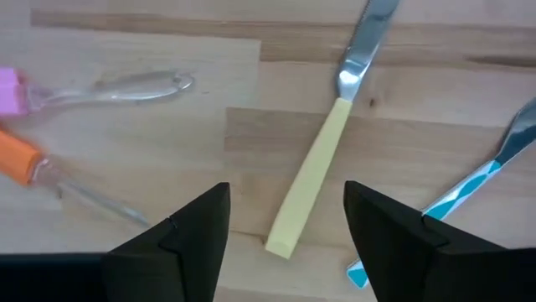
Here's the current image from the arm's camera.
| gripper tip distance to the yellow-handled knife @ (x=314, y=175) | 7.3 centimetres. |
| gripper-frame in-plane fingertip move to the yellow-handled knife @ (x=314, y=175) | 2.0 centimetres to the right; 2.3 centimetres down. |
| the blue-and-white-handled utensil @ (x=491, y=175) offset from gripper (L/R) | 13.0 centimetres to the right. |
